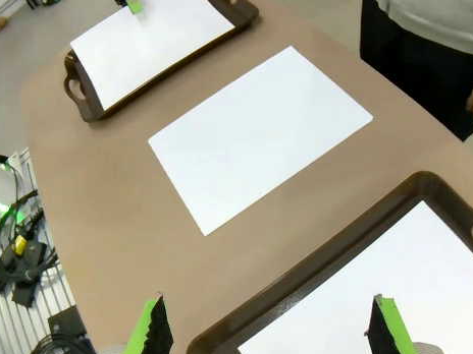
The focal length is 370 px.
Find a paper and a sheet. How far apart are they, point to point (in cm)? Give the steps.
Paper: pixel (282, 115), depth ≈ 55.4 cm
Sheet: pixel (130, 47), depth ≈ 70.8 cm
Difference in the image plane ≈ 37.3 cm
Depth difference = 70.8 − 55.4 = 15.4 cm
Straight-line distance = √(difference in the image plane² + depth difference²) = √(37.3² + 15.4²) = 40.4 cm
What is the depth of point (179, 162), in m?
0.56
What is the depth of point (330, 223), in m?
0.47
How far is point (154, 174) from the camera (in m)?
0.56
